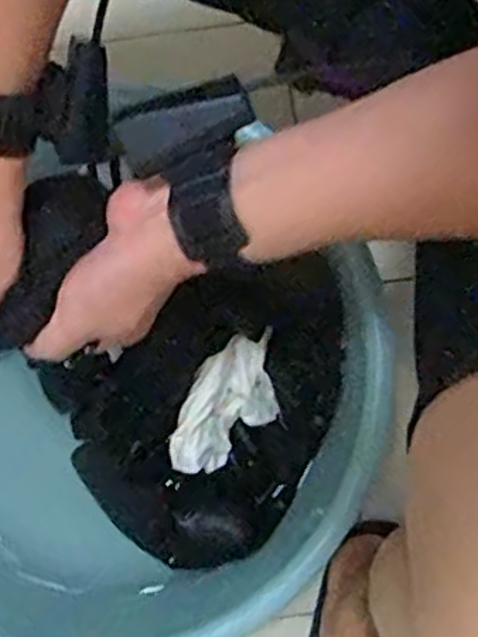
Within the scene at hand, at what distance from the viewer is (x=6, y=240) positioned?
0.454 meters

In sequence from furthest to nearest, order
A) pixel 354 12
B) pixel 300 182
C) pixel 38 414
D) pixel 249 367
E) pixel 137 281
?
pixel 38 414, pixel 249 367, pixel 354 12, pixel 137 281, pixel 300 182

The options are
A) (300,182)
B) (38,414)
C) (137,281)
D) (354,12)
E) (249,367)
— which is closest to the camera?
(300,182)

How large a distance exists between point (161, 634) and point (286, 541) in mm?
115

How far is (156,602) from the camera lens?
683mm

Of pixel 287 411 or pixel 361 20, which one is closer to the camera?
pixel 361 20

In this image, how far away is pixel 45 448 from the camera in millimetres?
752

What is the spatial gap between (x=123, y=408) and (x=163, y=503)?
8.8 cm

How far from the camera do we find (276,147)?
0.408m

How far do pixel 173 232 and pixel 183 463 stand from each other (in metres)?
0.310

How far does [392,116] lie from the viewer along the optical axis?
38.4 cm

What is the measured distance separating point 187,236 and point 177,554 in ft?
1.233

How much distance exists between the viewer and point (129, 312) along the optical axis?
44.7cm

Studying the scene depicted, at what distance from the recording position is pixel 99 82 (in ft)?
1.492

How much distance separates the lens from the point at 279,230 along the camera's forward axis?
0.405 metres

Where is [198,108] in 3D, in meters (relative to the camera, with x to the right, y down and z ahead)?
(-0.020, -0.105, 0.401)

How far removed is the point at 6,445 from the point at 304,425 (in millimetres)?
270

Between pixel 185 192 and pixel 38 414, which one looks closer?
pixel 185 192

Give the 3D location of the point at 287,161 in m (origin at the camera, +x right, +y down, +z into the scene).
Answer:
(0.024, -0.078, 0.398)

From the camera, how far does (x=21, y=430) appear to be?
0.752 meters

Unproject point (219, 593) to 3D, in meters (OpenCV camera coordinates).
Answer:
(-0.014, 0.212, 0.640)

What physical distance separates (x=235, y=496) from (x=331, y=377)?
131 millimetres

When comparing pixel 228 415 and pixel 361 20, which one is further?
pixel 228 415
